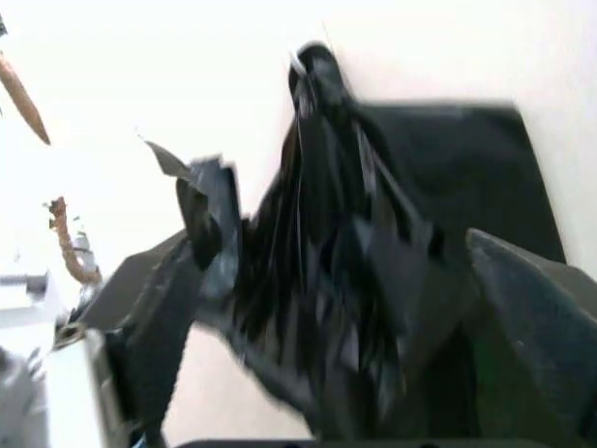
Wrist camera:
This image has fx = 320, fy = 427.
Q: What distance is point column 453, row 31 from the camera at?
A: Around 267 mm.
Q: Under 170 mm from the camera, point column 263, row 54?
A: Nope.
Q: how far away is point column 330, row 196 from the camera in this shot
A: Around 328 mm.
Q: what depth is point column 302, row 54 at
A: Around 331 mm.
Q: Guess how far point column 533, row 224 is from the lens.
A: Around 251 mm.
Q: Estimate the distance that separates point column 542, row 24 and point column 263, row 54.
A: Around 256 mm.
